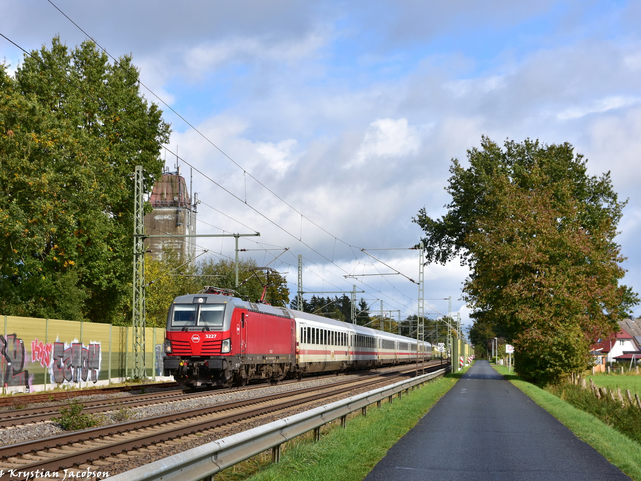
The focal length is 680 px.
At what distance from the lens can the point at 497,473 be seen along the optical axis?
367 inches

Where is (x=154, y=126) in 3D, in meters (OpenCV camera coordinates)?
(-9.96, -6.81, 40.48)

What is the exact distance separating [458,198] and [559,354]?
14303 millimetres

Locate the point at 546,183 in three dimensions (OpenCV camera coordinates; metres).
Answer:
(13.93, -3.54, 41.50)

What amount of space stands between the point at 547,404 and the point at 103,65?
30.3 metres

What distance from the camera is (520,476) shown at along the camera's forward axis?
9.08m

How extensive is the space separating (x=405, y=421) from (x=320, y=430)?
9.72 ft

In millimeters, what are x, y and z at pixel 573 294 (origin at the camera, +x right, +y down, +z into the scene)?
(13314, 2823, 35441)

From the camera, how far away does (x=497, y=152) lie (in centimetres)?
4467

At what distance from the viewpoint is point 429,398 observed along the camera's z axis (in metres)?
23.0

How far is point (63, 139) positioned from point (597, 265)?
28280mm

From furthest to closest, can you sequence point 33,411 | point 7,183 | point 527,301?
point 527,301 → point 7,183 → point 33,411

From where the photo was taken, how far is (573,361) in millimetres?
34506

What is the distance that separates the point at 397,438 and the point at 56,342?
17.3 meters

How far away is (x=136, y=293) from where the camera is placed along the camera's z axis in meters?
34.5

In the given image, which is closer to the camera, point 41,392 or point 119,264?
point 41,392

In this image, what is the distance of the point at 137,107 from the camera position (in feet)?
129

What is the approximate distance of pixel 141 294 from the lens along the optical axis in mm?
28192

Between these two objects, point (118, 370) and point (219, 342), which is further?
point (118, 370)

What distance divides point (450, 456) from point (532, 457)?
130cm

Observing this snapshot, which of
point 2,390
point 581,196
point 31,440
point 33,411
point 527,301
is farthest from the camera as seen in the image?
point 581,196

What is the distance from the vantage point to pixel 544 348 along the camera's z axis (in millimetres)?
34891

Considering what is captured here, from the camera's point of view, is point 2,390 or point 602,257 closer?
point 2,390
